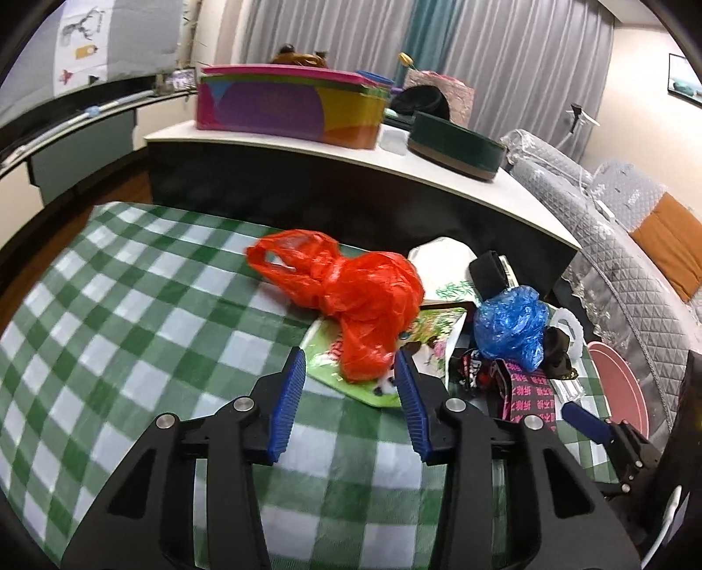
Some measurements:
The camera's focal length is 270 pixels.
Q: I'm checking: the green packet at [322, 359] further than 100mm from the camera?
A: yes
Q: Need to know if the spot at [562, 369] is further from the camera than the spot at [306, 102].
A: no
Q: Of the spot at [335, 67] and the spot at [212, 167], is the latter farther from the camera?
A: no
